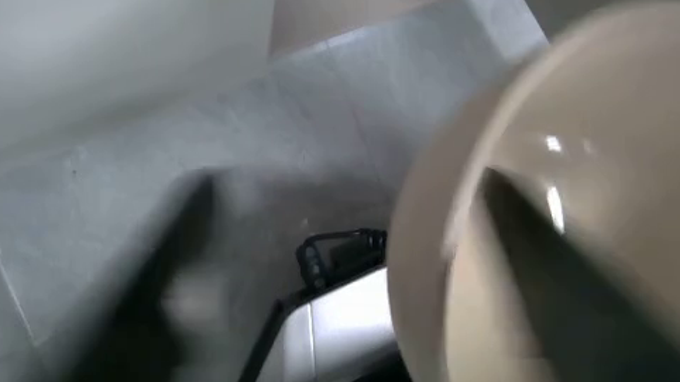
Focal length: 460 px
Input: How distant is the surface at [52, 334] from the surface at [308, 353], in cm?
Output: 39.6cm.
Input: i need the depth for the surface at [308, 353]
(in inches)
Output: 18.4in.
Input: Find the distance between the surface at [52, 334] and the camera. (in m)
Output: 0.611m.
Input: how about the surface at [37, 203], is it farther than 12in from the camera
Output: Yes.
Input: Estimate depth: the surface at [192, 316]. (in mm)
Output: 654mm.
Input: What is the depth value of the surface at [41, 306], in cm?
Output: 60.5cm.
